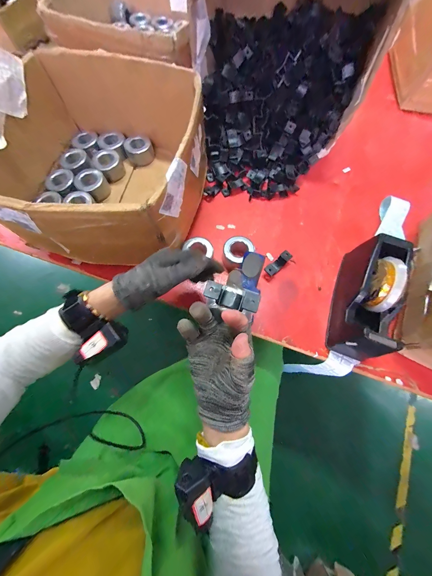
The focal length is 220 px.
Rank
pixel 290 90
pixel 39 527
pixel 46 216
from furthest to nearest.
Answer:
pixel 290 90 → pixel 46 216 → pixel 39 527

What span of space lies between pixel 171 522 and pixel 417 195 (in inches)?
29.14

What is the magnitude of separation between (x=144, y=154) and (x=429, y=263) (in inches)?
24.35

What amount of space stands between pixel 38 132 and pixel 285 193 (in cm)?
53.2

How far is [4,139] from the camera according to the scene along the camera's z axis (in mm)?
381

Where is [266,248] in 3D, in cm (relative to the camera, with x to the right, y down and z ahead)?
(10.9, -8.6, 46.2)

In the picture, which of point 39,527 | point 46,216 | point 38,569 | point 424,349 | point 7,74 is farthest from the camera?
point 7,74

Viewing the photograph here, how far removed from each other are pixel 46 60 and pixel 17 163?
195mm

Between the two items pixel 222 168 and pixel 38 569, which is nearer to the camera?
pixel 38 569

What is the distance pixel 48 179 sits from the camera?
46.8cm

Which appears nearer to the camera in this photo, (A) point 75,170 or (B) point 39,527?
(B) point 39,527

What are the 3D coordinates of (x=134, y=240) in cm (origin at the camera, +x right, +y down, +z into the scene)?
(-12.8, -7.4, 34.0)

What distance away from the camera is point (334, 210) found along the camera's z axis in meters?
0.48

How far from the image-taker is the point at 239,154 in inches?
19.21

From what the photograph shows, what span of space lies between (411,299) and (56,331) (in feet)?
1.81

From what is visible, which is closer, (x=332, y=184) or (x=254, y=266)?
(x=254, y=266)

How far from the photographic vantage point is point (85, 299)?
0.920 feet

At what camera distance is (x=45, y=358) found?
287 millimetres

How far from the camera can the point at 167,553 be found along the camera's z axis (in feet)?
0.74

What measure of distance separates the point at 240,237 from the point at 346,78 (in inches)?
15.07

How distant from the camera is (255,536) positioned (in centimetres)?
23.7

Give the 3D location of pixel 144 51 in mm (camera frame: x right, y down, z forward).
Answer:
(-145, -480, 437)

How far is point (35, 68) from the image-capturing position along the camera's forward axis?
15.57 inches
